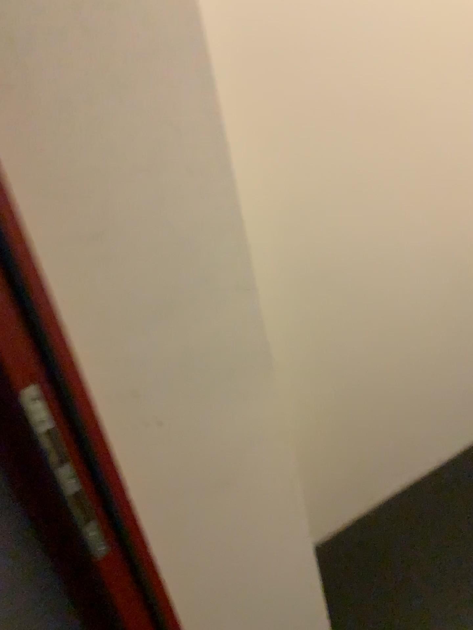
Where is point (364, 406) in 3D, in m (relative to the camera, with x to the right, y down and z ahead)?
(0.37, 0.28, 1.49)

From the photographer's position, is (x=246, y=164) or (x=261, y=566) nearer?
(x=261, y=566)

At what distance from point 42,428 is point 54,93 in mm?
322

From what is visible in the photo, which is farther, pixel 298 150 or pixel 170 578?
pixel 298 150

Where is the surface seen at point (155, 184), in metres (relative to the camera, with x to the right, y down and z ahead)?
(-0.09, -0.14, 0.59)

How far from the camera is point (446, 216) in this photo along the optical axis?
4.67 feet

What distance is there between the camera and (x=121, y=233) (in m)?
0.57

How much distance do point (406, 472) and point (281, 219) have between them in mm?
985

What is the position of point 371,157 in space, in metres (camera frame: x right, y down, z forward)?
(0.32, -0.36, 1.25)

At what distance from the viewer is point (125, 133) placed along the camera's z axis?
1.82 feet

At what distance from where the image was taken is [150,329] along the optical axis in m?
0.61

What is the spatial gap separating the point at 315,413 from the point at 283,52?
0.88 m

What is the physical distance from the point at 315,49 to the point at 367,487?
1.22 meters

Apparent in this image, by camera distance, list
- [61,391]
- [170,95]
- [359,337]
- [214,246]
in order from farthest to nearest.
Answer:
1. [359,337]
2. [214,246]
3. [170,95]
4. [61,391]

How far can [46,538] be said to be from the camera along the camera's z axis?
0.62 m

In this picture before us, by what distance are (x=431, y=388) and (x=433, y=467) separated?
1.01 feet

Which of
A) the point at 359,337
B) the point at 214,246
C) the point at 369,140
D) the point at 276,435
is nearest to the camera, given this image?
the point at 214,246

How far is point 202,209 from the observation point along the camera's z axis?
2.13 ft

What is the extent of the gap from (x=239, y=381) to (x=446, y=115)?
0.97 metres

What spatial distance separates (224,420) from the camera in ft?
2.40

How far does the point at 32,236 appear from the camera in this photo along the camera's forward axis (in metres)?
0.49

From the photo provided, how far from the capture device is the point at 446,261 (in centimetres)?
148

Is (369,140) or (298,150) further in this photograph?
(369,140)
